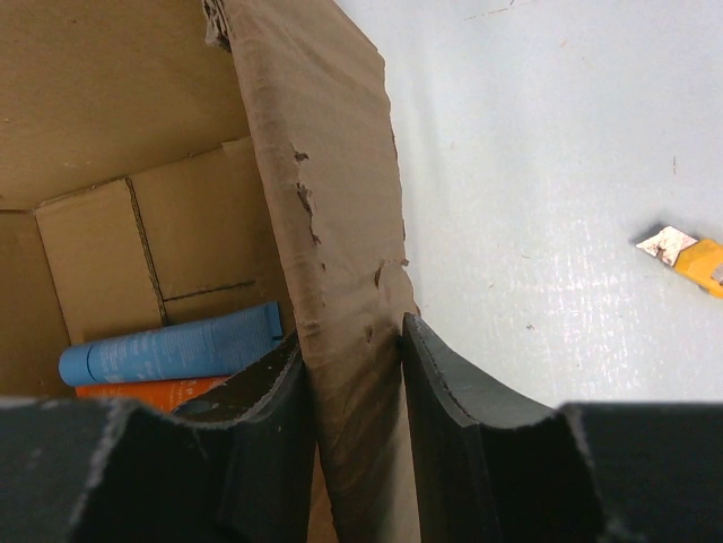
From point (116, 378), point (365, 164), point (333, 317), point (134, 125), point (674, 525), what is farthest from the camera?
point (116, 378)

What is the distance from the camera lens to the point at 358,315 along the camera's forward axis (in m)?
0.125

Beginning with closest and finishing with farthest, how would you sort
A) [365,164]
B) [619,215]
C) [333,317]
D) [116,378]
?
[333,317] → [365,164] → [619,215] → [116,378]

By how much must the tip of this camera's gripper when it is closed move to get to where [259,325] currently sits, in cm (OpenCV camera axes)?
(-5.5, 1.7, 10.2)

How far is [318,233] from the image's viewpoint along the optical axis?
0.112m

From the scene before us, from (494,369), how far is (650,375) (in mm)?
88

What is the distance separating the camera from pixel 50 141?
8.50 inches

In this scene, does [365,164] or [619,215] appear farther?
[619,215]

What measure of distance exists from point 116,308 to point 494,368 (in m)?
0.259

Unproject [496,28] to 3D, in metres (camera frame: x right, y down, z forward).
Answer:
(0.080, -0.137, 0.259)

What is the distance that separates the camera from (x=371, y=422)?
12.4cm

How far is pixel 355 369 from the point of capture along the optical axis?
0.390 ft

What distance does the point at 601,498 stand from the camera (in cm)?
3.1

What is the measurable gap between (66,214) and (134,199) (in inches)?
2.15

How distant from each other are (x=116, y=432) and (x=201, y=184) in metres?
0.274

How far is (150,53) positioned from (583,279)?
0.243 meters

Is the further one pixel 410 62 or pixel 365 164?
pixel 410 62

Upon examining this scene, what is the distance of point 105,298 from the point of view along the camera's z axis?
315mm

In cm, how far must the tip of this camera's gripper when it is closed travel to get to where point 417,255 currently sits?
13.8

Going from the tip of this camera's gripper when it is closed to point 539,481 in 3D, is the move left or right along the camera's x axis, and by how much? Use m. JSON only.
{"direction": "right", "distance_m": 0.017}

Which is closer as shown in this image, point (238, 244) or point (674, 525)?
point (674, 525)

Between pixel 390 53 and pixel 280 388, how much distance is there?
245mm

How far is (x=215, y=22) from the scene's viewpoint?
10.5 centimetres

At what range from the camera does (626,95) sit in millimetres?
246

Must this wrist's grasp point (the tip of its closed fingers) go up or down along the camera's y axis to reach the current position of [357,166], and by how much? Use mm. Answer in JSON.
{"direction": "up", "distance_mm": 48}

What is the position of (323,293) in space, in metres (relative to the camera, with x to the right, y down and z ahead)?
(-0.009, 0.007, 0.109)

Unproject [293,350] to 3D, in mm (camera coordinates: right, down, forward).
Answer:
(-16, 21, 109)
